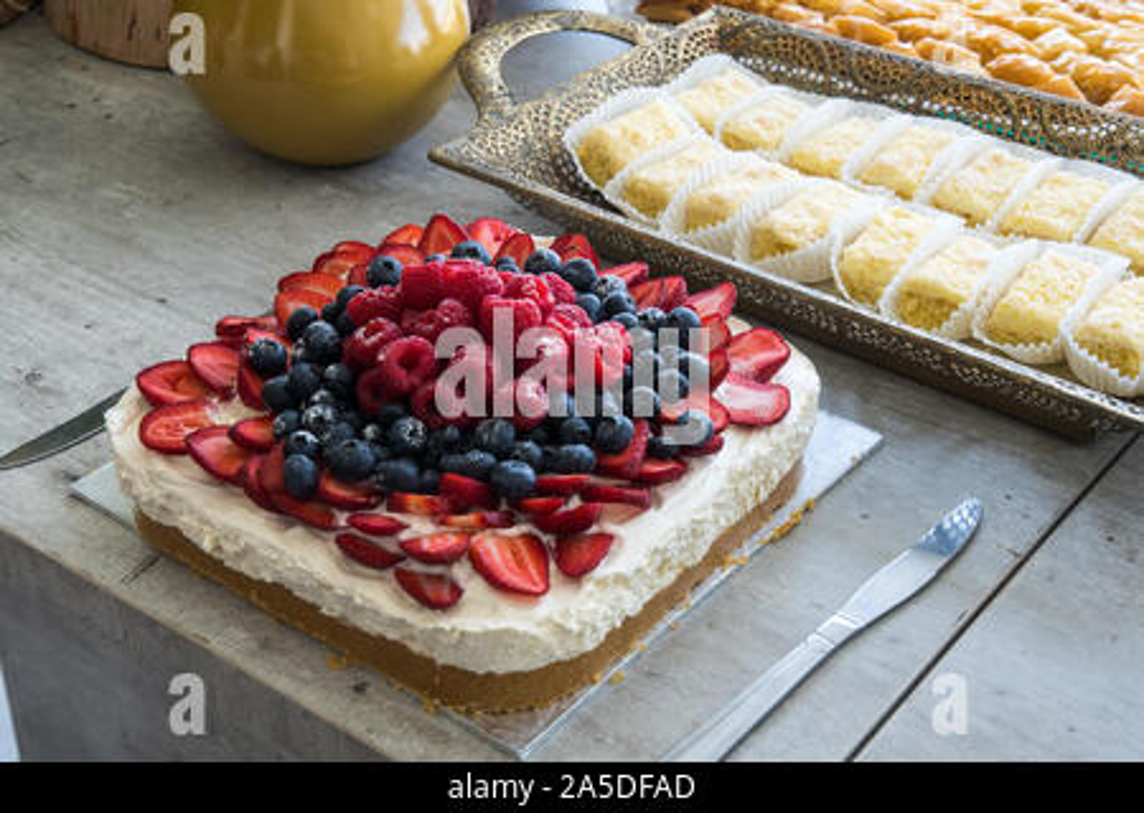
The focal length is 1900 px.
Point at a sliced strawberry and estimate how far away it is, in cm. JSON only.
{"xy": [512, 562], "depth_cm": 70.2}
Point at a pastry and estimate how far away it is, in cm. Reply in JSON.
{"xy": [433, 506], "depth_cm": 71.0}
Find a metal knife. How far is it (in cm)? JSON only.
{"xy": [832, 633], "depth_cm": 75.4}
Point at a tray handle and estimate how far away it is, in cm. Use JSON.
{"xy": [522, 31], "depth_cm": 108.3}
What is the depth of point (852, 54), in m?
1.13
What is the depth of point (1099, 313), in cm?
88.8
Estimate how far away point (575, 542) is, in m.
0.71
